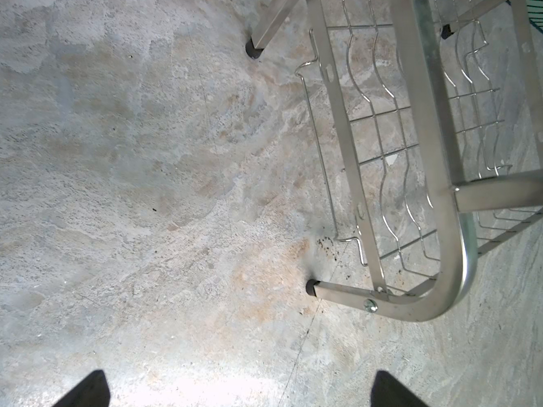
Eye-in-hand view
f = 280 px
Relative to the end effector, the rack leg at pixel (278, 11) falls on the right.
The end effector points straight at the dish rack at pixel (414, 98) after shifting 3.5 in right and 3.1 in up.
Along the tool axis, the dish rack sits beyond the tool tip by 3.4 in.
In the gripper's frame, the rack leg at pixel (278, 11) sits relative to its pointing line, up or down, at 5.2 in up.
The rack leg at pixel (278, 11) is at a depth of 8.3 in.
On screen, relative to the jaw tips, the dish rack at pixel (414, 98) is higher.
